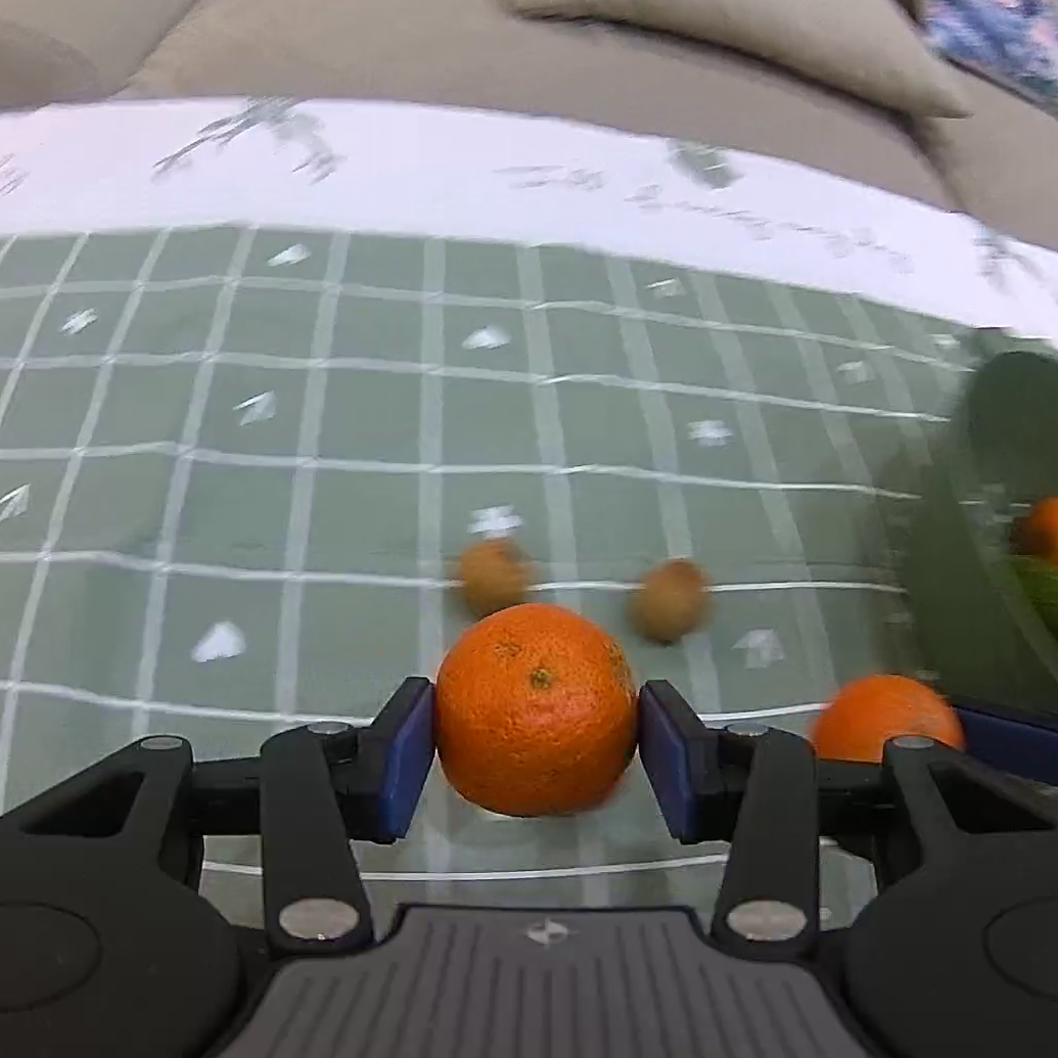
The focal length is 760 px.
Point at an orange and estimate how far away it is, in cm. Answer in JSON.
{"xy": [533, 717], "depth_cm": 13.5}
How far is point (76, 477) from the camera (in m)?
0.25
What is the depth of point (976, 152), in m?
0.64
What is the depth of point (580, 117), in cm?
47.7
